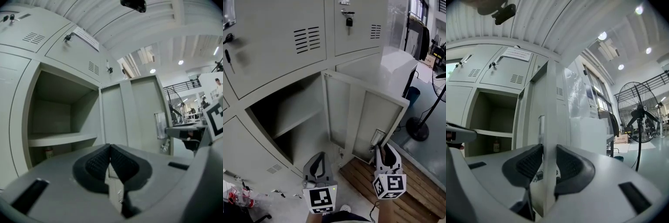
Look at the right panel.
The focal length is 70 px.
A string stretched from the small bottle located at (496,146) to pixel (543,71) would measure 26.1 inches.
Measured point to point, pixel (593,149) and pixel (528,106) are 22.3 inches apart.
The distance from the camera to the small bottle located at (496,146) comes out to 15.0 inches.
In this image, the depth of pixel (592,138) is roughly 18.6 inches.
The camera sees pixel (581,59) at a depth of 127.9 inches.
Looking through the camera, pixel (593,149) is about 18.1 inches away.
